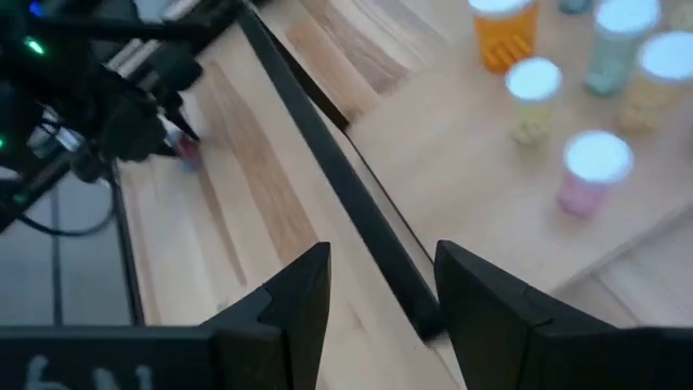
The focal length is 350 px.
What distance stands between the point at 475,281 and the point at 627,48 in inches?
7.90

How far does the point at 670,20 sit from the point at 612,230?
150mm

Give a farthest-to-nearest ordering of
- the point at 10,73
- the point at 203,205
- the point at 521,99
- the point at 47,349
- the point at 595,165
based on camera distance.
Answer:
the point at 203,205
the point at 10,73
the point at 521,99
the point at 595,165
the point at 47,349

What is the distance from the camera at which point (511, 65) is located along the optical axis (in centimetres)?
26.0

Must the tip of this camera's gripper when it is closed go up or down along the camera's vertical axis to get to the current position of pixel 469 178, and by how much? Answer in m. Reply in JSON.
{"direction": "up", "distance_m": 0.033}

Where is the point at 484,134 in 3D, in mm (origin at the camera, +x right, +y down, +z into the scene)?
(100, -47, 260)

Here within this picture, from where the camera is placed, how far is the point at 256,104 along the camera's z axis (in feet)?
1.481

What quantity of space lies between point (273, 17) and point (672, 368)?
55.9cm

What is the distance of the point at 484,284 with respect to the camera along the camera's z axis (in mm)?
74

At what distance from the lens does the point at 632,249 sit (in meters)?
0.234

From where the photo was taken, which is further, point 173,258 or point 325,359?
point 173,258

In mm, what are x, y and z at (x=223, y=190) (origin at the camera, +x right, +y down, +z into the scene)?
(-153, -9, 423)

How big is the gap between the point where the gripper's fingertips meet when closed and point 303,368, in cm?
4.4

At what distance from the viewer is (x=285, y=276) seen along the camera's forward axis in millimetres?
79

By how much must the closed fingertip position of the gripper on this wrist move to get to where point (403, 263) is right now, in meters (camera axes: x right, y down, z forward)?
(0.007, 0.003, 0.006)

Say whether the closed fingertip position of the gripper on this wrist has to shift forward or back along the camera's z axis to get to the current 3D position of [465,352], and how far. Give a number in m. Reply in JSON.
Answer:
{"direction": "back", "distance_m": 0.024}

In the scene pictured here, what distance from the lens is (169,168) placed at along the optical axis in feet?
1.585

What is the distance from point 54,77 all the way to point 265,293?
0.362 m

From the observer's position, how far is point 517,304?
65 millimetres

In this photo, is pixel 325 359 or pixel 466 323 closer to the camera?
pixel 466 323

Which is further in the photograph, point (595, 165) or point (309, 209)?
point (309, 209)

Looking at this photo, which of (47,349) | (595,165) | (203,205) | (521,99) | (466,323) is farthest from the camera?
(203,205)

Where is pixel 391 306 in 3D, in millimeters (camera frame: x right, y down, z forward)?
(35, 90, 291)

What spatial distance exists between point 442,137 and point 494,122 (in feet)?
0.127

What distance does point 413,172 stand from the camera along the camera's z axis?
0.900 feet

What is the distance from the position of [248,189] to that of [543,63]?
1.038 feet

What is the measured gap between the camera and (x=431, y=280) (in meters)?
0.282
